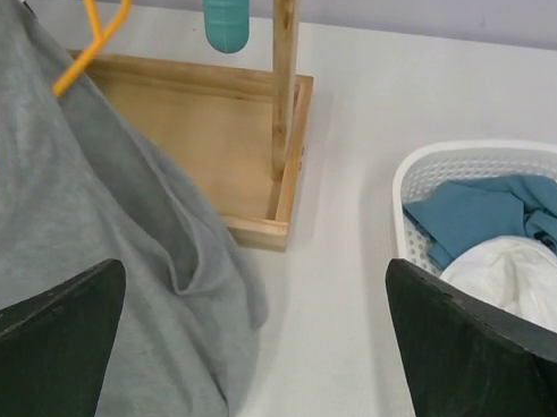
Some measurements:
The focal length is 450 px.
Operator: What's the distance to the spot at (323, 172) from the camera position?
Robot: About 23 inches.
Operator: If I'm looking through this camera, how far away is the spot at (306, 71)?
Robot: About 26 inches.
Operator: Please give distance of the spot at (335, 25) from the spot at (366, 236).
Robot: About 15 inches.
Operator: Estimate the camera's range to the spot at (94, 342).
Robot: About 5 inches.
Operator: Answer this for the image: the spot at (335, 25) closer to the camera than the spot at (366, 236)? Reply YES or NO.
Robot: NO.
